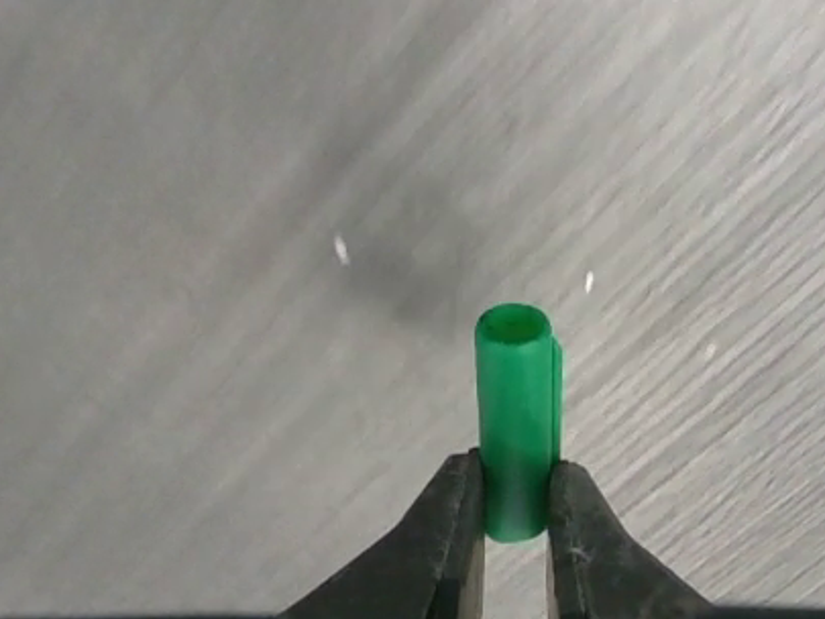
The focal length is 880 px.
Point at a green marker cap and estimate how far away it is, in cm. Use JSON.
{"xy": [516, 341], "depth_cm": 12.1}
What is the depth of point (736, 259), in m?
0.166
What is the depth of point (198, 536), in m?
0.194
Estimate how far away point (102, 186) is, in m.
0.148
